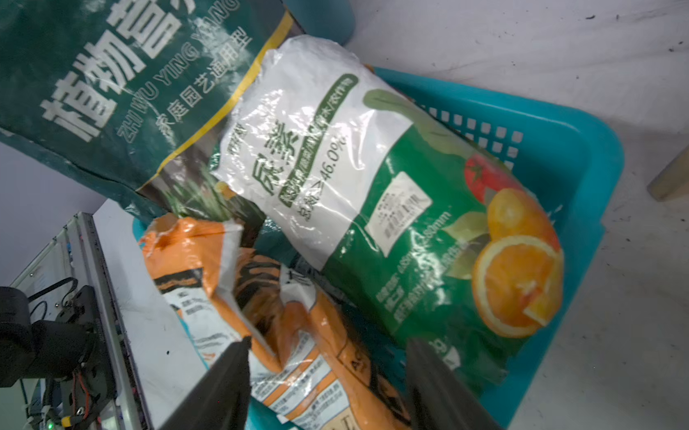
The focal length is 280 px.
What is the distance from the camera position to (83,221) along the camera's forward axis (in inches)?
21.23

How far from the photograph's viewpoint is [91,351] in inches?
14.62

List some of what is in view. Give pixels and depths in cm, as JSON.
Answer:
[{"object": "orange bag", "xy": [199, 263], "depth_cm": 11.3}, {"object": "teal basket", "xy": [566, 160], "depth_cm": 18.2}]

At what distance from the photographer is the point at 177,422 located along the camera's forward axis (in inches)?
2.42

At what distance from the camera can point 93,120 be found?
18.0cm

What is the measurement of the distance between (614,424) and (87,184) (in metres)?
0.39

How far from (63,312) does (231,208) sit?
0.47 metres

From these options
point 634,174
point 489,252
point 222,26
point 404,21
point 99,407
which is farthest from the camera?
point 404,21

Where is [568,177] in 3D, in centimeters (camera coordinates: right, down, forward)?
(13.7, -2.2, 18.0)

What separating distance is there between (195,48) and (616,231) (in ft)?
1.14

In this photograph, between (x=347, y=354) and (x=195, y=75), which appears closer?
(x=347, y=354)

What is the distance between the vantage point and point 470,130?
222 millimetres

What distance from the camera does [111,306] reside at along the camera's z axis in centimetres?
41.0

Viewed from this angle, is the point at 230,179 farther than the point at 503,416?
Yes

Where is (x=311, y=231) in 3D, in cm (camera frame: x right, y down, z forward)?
(-2.1, 0.9, 17.4)

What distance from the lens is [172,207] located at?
0.705ft

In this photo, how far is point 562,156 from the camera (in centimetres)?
18.5

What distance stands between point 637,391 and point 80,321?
63.1 cm
